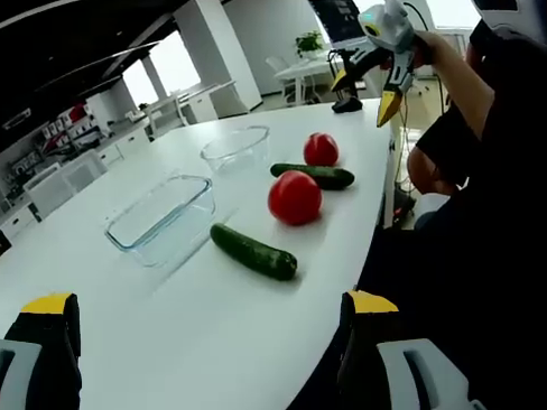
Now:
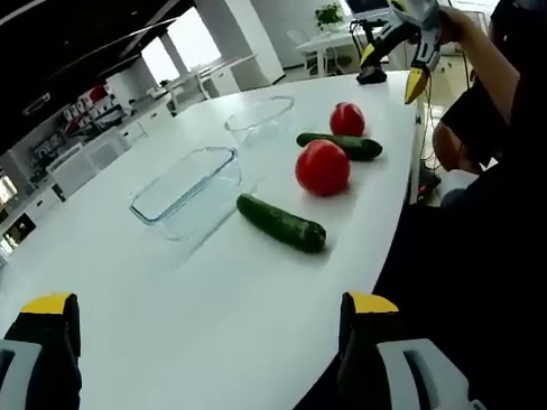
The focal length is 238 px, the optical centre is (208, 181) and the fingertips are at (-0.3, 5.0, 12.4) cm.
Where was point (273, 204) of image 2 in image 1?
[245, 234]
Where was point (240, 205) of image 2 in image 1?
[213, 234]
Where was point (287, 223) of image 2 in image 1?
[259, 252]
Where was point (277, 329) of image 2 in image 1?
[251, 353]
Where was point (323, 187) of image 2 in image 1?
[294, 217]
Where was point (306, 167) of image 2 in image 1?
[278, 198]
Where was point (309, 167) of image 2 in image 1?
[281, 198]
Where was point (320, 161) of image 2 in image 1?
[291, 192]
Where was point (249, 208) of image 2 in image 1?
[222, 238]
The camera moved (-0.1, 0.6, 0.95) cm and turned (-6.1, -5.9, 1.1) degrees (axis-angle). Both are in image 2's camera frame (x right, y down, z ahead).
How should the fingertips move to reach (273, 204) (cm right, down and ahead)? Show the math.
Match in image 1: (245, 234)
Lens distortion: small
With the camera's turn undone = (245, 234) rotated by (6.1, 5.9, -1.1) degrees = (271, 208)
Disparity in y = 208 - 204 = 4 px, too small to triangulate
Depth: about 32.9 cm
Right of the camera: about 9.2 cm
Down from the camera: about 3.4 cm
From the fingertips = (right, down, depth) - fingertips = (9.2, 3.4, 32.9) - (-0.3, 5.0, 12.4) = (9.5, -1.6, 20.5) cm
Between the fingers? no
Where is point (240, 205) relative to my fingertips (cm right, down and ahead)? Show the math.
Match in image 1: (213, 234)
Lens distortion: small
With the camera's turn undone = (213, 234) rotated by (6.1, 5.9, -1.1) degrees = (238, 208)
Disparity in y = 208 - 205 = 3 px, too small to triangulate
Depth: about 32.4 cm
Right of the camera = (x - centre x) * depth / focal length = (240 - 208) * 32.4 / 238 = 4.4 cm
Down from the camera = (y - centre y) * depth / focal length = (205 - 181) * 32.4 / 238 = 3.3 cm
From the fingertips = (right, down, depth) - fingertips = (4.4, 3.3, 32.4) - (-0.3, 5.0, 12.4) = (4.7, -1.7, 20.0) cm
Between the fingers? no
